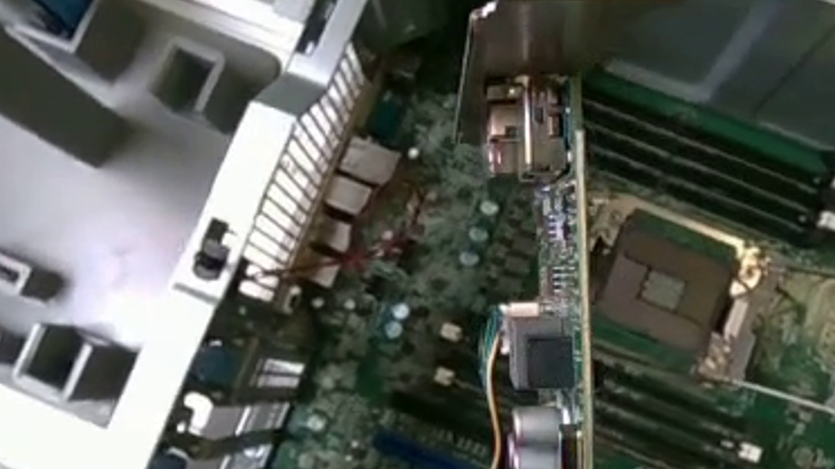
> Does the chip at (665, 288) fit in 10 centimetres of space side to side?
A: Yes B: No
A
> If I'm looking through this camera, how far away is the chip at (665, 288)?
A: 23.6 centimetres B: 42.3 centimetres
B
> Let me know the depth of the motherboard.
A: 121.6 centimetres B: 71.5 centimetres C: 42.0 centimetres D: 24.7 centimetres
C
